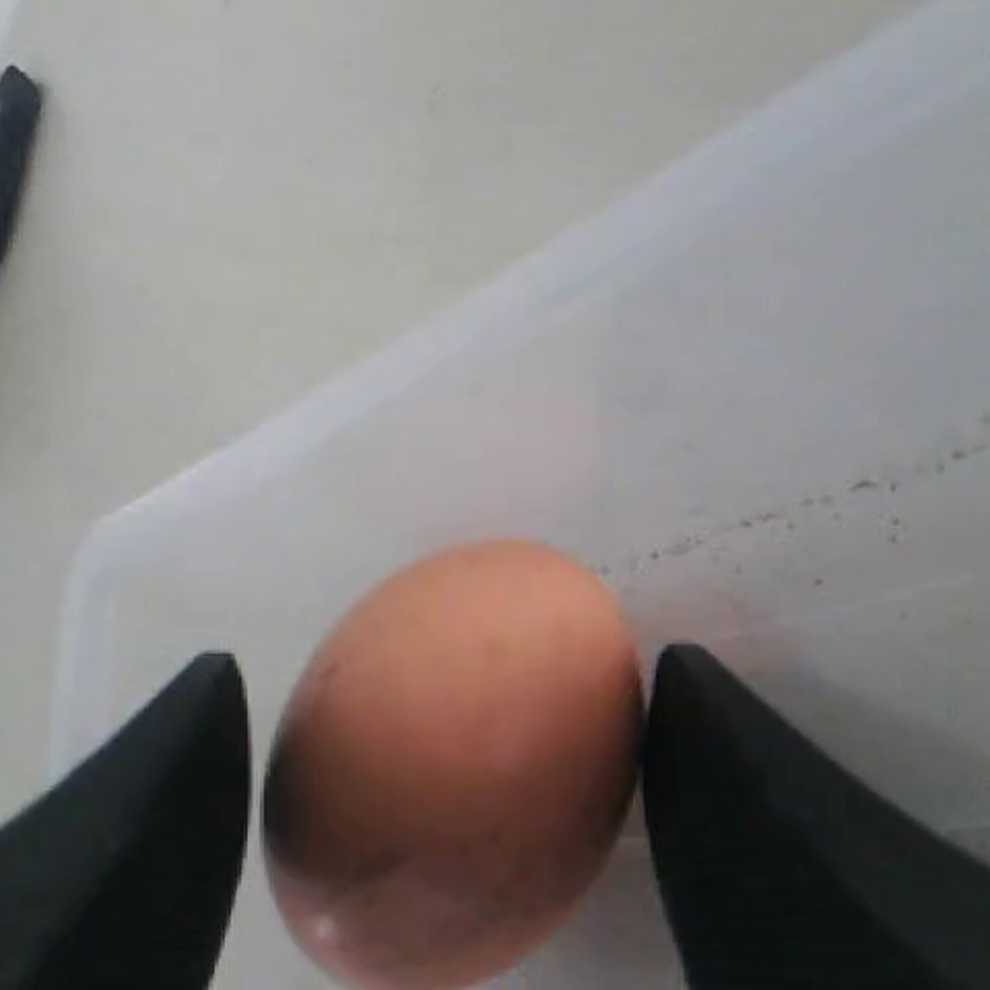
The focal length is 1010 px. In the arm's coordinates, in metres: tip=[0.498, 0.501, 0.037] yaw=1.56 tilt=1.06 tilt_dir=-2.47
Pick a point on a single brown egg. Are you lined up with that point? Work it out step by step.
Single brown egg: pixel (454, 753)
Spot straight below the gripper: (441, 720)
Offset right in the image: about 0.016 m
Offset up in the image: about -0.006 m
Image right, in the arm's axes = (cos(yaw), sin(yaw)) = (cos(1.56), sin(1.56)) = (0.011, 1.000)
Image up, in the arm's axes = (-sin(yaw), cos(yaw)) = (-1.000, 0.011)
Move = offset right * image right + offset up * image up = 0.016 * (0.011, 1.000) + (-0.006) * (-1.000, 0.011) = (0.006, 0.016) m
Target = tip + move = (0.498, 0.501) + (0.006, 0.016) = (0.504, 0.517) m
Length of the move = sqrt(0.006^2 + 0.016^2) = 0.017 m
Lined up (within 0.02 m)? 0.017 < 0.02, so yes
